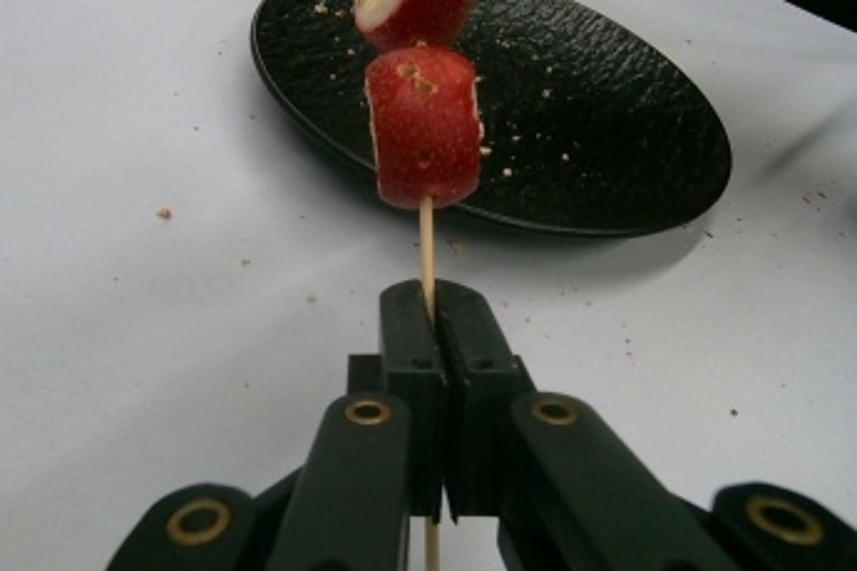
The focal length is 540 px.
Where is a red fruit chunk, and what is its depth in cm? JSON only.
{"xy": [426, 130], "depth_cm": 9.1}
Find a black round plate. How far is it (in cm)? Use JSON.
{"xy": [609, 157], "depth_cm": 22.4}
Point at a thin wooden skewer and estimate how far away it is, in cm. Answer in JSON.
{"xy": [426, 202], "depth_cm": 10.0}
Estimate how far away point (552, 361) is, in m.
0.165
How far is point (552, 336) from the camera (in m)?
0.171
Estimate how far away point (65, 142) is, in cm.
18.6
